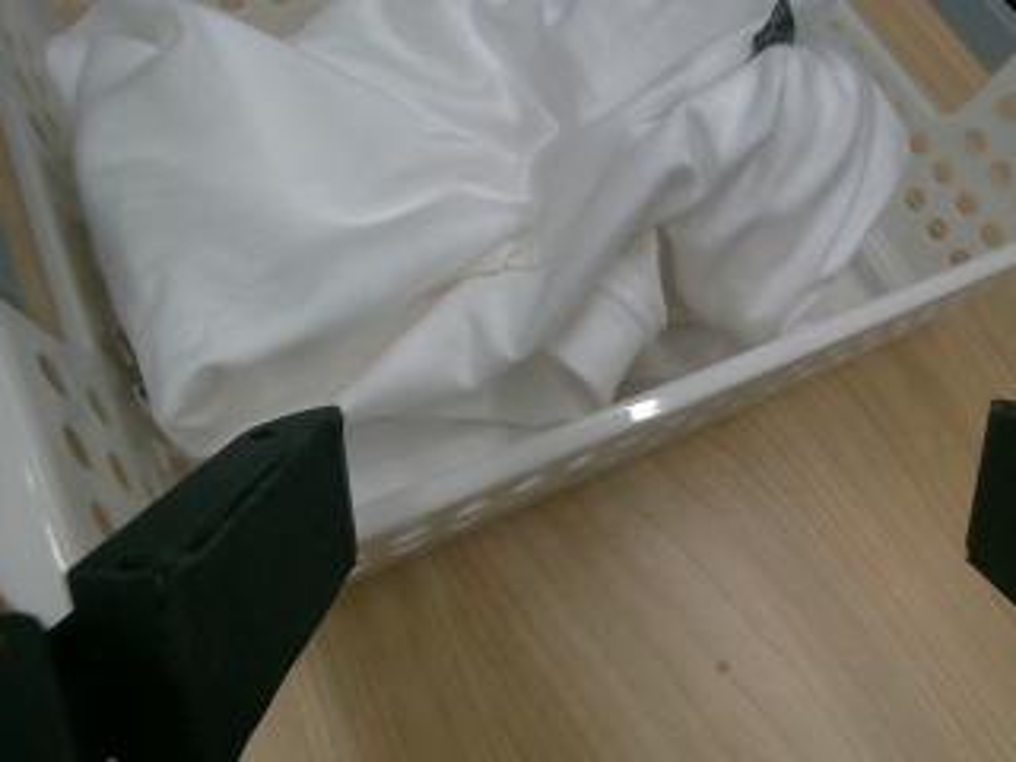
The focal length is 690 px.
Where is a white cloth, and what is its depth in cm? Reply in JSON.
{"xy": [411, 198], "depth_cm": 17.4}
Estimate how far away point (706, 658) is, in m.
0.20
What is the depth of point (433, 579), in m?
0.19
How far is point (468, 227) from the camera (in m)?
0.17
